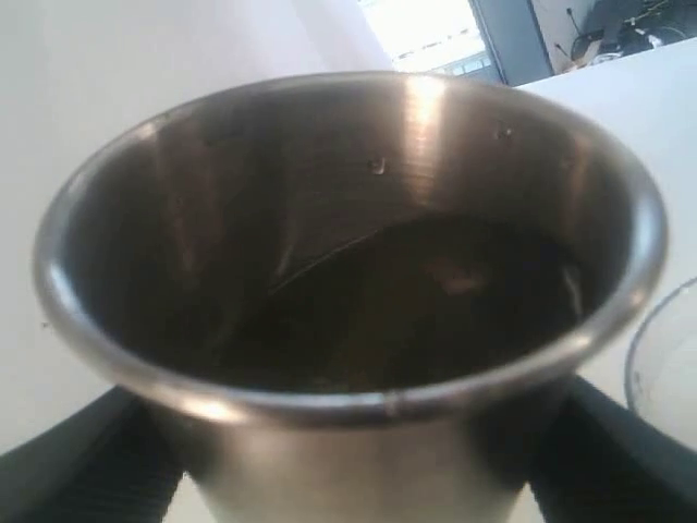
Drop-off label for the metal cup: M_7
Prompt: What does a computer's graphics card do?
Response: It processes and renders images for display on a screen.

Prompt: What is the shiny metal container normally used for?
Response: It is normally used for holding liquids.

Prompt: distance between the tumbler at (x=349, y=274) and the spot at pixel (x=353, y=165)? (in centimetres)
Response: 3.1 centimeters

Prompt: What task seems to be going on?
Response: The gripper seems to be picking up or holding a metal cup.

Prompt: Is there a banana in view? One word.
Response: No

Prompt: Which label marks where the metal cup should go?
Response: The metal cup should go to M_7.

Prompt: From this vantage point, how far off is the spot at pixel (x=190, y=16)? (in centimetres)
Response: 50.0 centimeters

Prompt: Can you tell how far the spot at pixel (x=338, y=153) is from the camera? (in centimetres)
Response: 13.4 centimeters

